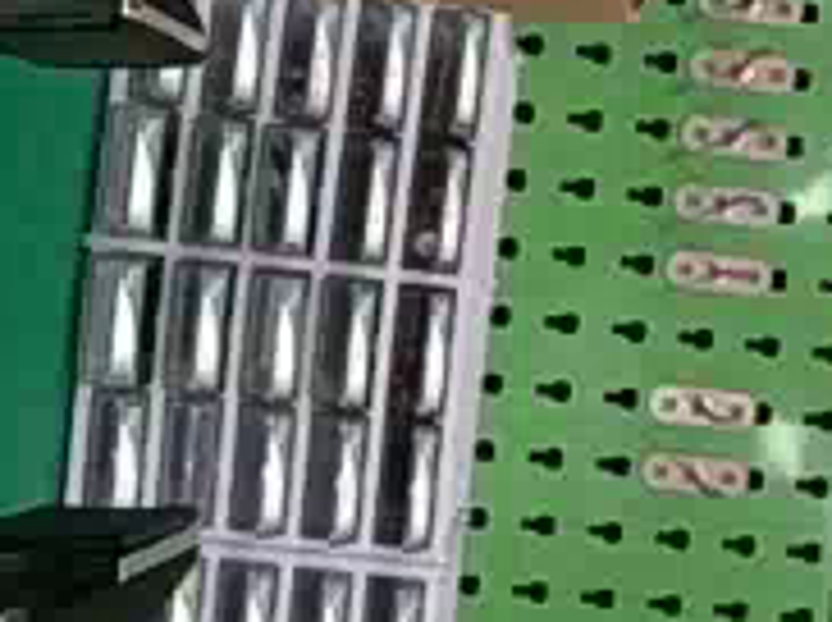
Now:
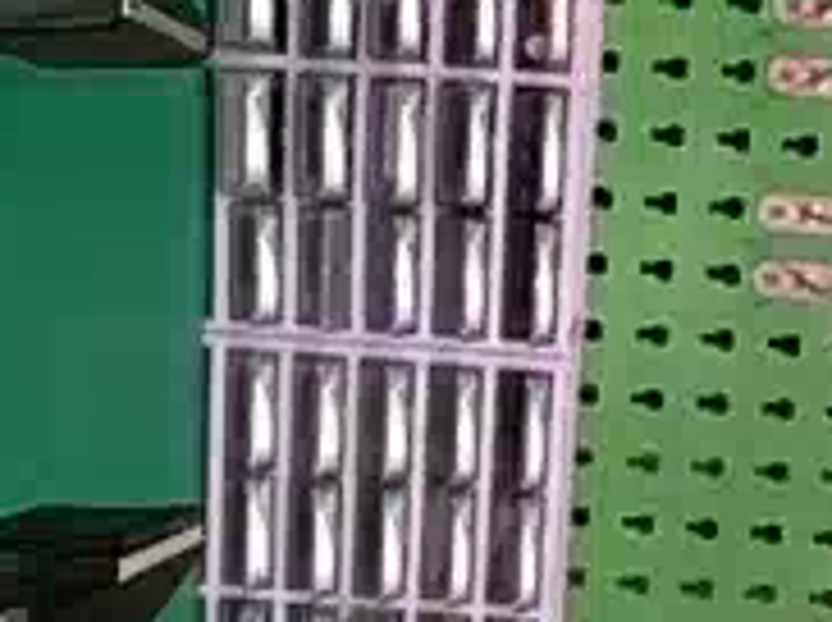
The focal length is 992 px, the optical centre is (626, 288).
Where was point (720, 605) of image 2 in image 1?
out of view
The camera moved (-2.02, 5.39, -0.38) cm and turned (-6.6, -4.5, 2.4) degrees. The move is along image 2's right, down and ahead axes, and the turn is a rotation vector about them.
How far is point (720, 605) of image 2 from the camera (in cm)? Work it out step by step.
In image 1: out of view, so can't triangulate
Estimated depth ≈ 75.1 cm
